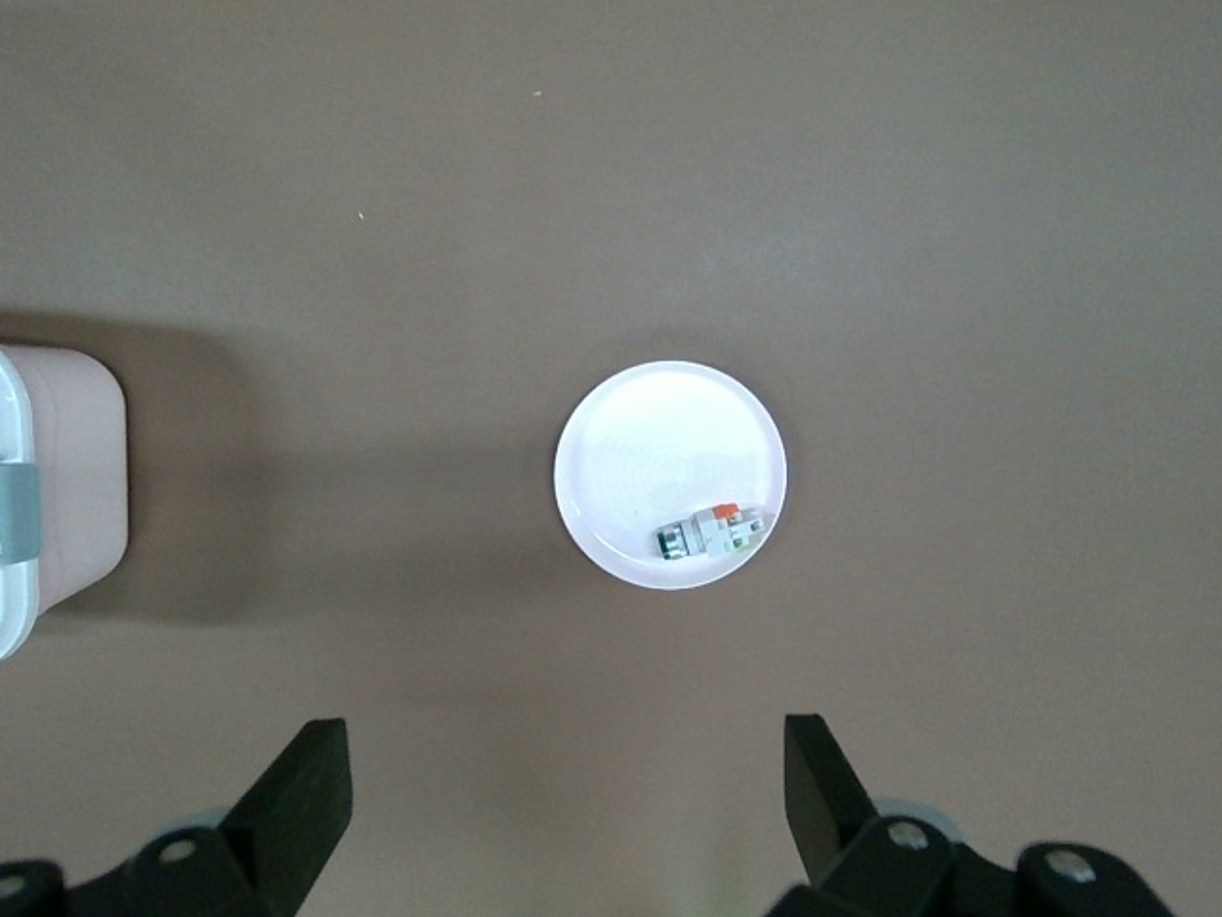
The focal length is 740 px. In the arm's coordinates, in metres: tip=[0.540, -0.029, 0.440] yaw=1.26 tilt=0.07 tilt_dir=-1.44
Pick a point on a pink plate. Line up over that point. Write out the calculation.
Pink plate: pixel (640, 449)
Where the gripper would land: (630, 456)
Error right in the picture: about 0.008 m
Error up in the picture: about 0.005 m
Picture right, in the arm's axes = (cos(yaw), sin(yaw)) = (cos(1.26), sin(1.26)) = (0.306, 0.952)
Picture up, in the arm's axes = (-sin(yaw), cos(yaw)) = (-0.952, 0.306)
Move = error right * picture right + error up * picture up = 0.008 * (0.306, 0.952) + 0.005 * (-0.952, 0.306) = (-0.002, 0.009) m
Target = tip + move = (0.540, -0.029) + (-0.002, 0.009) = (0.538, -0.020) m
Distance to move = sqrt((-0.002)^2 + 0.009^2) = 0.009 m
Lined up before moving (within 0.02 m)? 0.009 < 0.02, so yes
